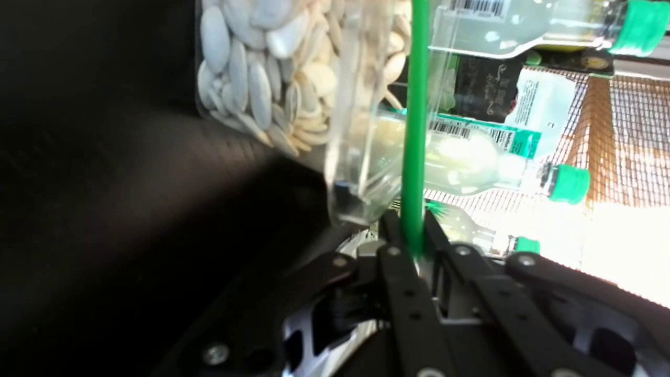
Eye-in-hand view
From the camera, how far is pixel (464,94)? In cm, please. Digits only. 29
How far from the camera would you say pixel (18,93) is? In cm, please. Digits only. 8
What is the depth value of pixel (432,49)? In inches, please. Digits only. 8
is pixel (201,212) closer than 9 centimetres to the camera No.
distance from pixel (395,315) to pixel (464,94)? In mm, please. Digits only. 238
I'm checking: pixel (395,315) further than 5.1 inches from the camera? No.
